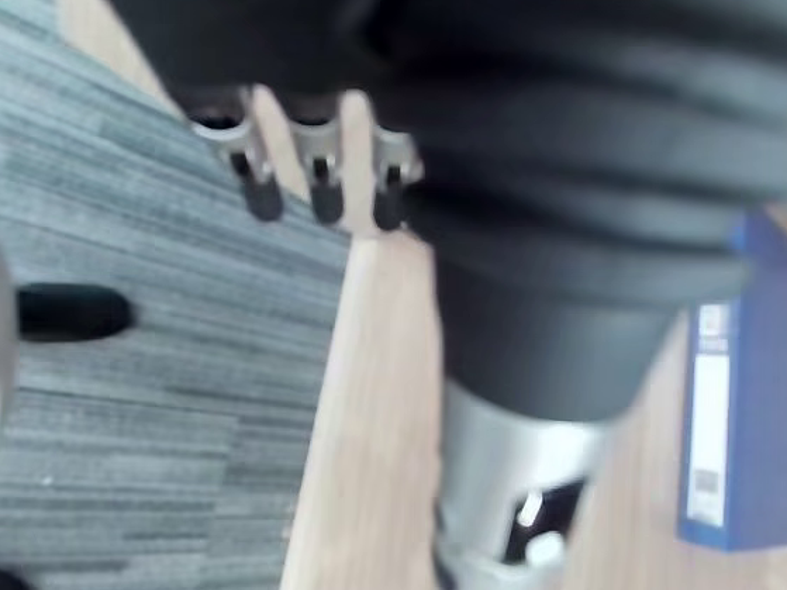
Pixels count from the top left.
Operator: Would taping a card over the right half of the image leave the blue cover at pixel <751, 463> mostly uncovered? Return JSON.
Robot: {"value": "no"}
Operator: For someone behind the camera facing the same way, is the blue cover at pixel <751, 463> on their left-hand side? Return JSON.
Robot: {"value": "no"}
